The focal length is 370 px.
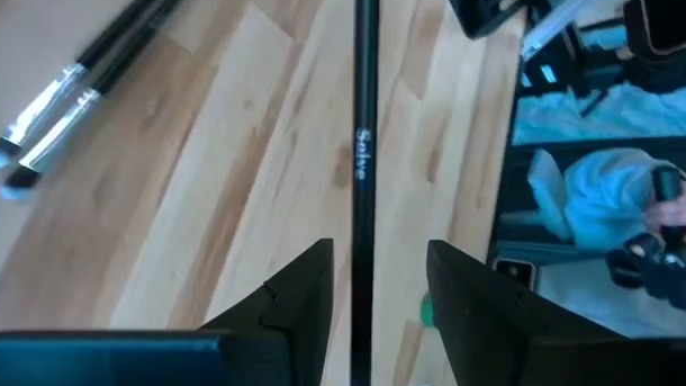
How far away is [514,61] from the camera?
1.611ft

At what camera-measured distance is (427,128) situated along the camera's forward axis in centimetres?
34.4

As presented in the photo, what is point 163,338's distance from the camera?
0.115 feet

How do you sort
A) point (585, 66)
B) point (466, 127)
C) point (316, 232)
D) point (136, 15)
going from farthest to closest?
point (585, 66) → point (466, 127) → point (316, 232) → point (136, 15)

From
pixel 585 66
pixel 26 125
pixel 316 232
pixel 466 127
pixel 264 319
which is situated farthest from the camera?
pixel 585 66

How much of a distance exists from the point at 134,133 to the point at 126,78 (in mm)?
25

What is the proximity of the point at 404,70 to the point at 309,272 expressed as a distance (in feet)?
0.90

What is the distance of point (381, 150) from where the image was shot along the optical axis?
29.7cm

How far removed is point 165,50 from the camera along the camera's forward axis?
0.18 m

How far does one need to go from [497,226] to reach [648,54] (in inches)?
12.75

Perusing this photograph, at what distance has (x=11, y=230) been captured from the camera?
140mm

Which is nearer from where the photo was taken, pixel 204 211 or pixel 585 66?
pixel 204 211

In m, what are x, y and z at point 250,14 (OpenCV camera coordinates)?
(-0.054, -0.104, 0.212)

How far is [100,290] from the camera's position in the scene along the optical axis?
0.16 metres

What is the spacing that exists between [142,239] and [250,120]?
0.09 meters

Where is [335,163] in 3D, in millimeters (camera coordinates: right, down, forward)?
(-5, -21, 260)

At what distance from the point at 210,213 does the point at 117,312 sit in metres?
0.06

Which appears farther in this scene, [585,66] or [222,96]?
[585,66]

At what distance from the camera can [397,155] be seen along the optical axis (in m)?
0.31

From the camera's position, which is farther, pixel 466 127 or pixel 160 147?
pixel 466 127

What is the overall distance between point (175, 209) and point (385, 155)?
171 mm

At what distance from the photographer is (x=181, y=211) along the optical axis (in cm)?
18.5

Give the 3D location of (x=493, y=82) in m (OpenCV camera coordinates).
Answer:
(0.184, -0.135, 0.443)
